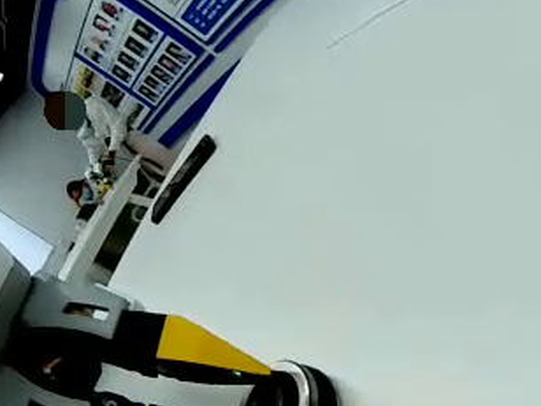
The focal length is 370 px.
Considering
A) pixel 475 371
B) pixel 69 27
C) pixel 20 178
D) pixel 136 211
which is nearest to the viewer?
pixel 475 371

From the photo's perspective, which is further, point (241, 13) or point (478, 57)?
point (241, 13)

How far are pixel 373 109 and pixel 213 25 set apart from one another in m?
2.474

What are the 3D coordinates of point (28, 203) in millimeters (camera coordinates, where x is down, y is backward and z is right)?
(-60, -3486, -2644)

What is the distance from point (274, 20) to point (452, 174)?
0.898m

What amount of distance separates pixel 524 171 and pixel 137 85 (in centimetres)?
339.0

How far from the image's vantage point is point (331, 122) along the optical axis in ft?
0.945

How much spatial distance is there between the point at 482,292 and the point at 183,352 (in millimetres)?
114

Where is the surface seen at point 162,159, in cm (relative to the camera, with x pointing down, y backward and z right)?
(-27.4, -218.8, -65.1)

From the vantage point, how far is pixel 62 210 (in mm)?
3662

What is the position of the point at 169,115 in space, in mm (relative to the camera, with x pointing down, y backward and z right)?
(-825, -3295, -920)

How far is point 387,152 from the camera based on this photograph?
0.671ft

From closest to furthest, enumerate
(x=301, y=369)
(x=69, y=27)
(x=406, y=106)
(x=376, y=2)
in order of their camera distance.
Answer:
(x=301, y=369), (x=406, y=106), (x=376, y=2), (x=69, y=27)

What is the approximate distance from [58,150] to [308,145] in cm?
425.7

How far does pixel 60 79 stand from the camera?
10.886 ft

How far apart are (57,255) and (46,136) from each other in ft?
4.694

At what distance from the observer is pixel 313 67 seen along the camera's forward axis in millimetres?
415

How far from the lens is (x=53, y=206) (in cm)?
361.5

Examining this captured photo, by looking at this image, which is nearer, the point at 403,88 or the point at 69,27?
the point at 403,88

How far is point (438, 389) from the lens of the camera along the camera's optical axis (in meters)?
0.101

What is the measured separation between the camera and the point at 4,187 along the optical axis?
133.05 inches

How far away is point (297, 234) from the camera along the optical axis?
227mm

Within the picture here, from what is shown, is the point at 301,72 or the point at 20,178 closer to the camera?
the point at 301,72
